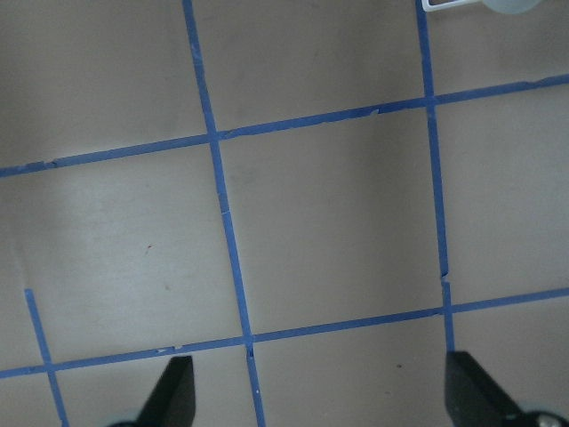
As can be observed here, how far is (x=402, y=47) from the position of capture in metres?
0.44

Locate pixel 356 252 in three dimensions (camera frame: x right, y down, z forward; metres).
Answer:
(0.080, 0.045, 0.477)

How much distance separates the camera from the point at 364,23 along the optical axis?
1.417 ft

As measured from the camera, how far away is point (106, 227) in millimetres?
472

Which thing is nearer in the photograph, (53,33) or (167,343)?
(53,33)

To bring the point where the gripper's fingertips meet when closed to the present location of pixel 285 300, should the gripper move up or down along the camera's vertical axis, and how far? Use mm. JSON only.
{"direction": "down", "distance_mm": 45}

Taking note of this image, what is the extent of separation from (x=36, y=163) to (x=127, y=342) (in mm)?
232

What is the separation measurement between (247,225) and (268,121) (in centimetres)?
11.9

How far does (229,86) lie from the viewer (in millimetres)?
444

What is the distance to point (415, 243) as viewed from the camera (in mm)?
475

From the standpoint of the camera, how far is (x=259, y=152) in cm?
45.7

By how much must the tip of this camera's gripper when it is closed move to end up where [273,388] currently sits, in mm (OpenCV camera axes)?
(-28, 157, 348)

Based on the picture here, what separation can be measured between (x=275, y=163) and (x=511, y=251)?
290 millimetres

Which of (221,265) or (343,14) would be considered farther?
(221,265)

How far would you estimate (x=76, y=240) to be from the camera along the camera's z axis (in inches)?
18.69

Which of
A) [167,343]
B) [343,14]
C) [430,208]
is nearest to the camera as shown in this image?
[343,14]

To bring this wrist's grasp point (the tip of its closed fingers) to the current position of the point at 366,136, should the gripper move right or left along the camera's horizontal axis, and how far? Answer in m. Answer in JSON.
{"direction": "right", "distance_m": 0.076}

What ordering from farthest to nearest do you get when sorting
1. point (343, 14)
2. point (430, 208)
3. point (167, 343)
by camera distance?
point (167, 343) → point (430, 208) → point (343, 14)

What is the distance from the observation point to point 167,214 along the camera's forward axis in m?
0.47

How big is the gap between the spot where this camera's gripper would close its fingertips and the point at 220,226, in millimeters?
326

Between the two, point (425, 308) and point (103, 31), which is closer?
point (103, 31)

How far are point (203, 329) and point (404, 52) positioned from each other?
1.267ft

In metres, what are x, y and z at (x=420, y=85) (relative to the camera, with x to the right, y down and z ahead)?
(0.143, -0.137, 0.443)

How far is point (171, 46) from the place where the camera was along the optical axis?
1.433 ft

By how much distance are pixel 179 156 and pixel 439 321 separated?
14.11 inches

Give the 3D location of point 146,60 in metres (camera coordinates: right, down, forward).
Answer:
(-0.149, -0.162, 0.439)

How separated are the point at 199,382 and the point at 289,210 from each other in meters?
0.24
